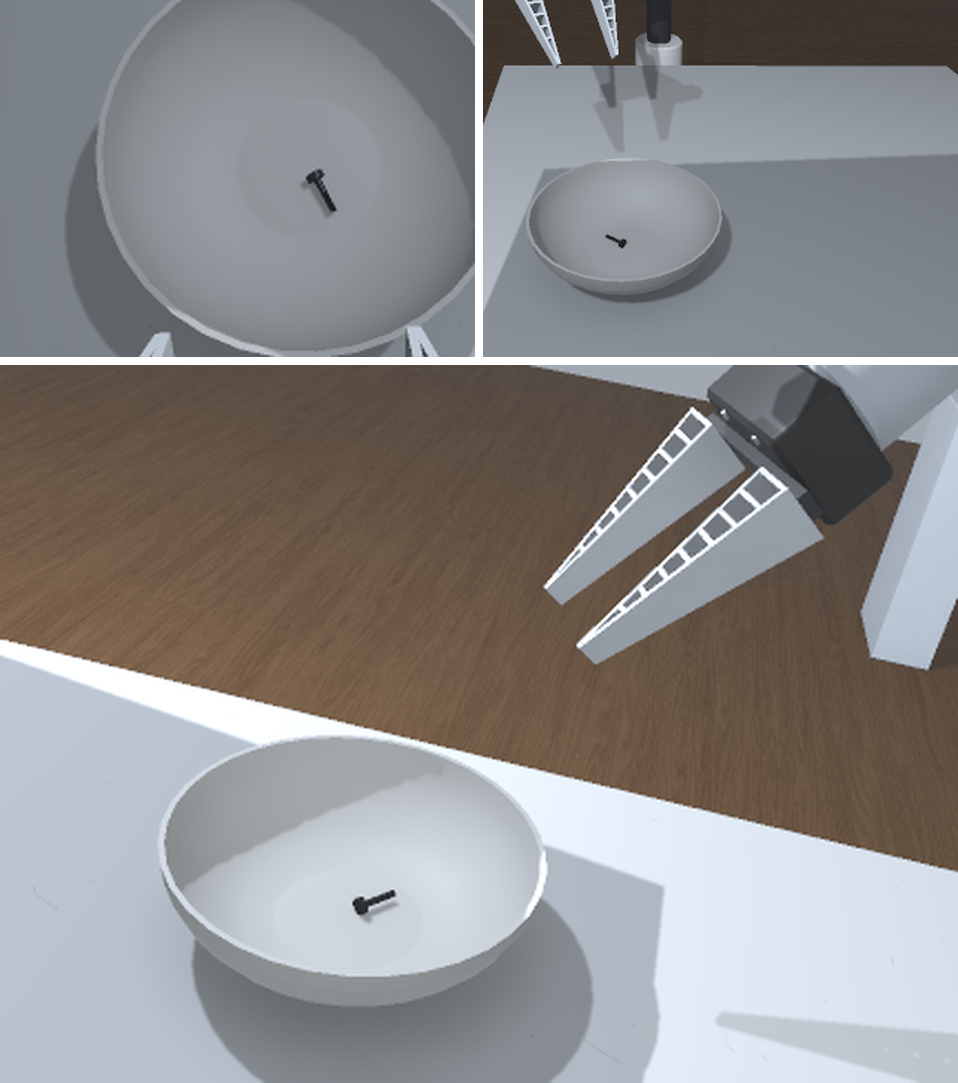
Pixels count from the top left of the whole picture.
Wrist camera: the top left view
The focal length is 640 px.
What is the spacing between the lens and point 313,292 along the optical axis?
0.320 m

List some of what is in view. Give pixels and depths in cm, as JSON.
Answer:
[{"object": "bowl", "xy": [287, 113], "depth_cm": 35.2}, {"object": "bolt", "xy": [321, 188], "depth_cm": 33.4}]

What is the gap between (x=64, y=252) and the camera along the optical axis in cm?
35.5

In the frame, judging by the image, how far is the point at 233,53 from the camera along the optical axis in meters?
0.348

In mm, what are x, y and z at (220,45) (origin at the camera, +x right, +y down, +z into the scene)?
(-8, -71, 345)

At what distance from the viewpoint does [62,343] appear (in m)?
0.346

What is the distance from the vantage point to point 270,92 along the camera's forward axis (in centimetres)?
35.4

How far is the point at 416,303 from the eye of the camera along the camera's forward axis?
0.288 metres

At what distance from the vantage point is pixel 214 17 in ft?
1.100

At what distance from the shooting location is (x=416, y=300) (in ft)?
0.949
